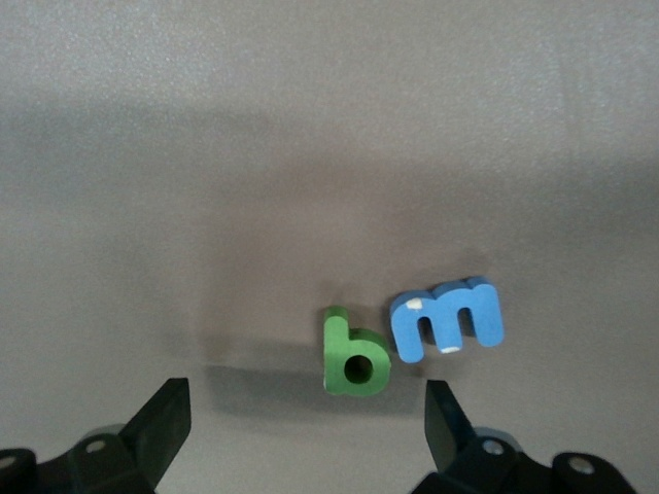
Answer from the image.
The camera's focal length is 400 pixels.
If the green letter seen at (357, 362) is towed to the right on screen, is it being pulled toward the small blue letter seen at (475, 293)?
yes
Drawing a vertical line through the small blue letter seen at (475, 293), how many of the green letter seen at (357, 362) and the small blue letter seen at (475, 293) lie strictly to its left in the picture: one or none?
one
